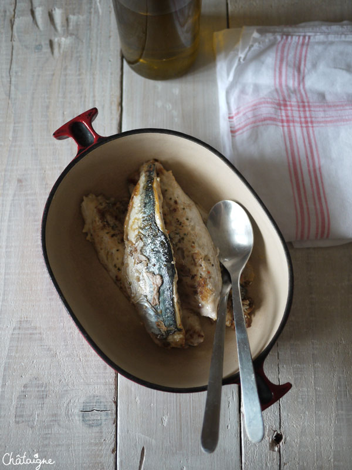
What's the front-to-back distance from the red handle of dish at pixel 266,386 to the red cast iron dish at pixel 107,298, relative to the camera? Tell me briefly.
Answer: 8.9 centimeters behind.
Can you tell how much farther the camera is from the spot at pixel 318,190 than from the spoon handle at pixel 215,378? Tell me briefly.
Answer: Around 11.3 centimeters deeper.
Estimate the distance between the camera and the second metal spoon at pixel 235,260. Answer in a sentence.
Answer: I'd say 56.5 centimeters.
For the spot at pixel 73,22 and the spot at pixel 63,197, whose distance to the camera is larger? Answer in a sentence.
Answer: The spot at pixel 73,22, it's more distant.
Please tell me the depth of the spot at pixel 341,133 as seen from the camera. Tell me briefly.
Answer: About 61.6 centimeters from the camera.
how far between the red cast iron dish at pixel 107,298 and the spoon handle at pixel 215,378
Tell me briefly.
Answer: 13.5 centimeters
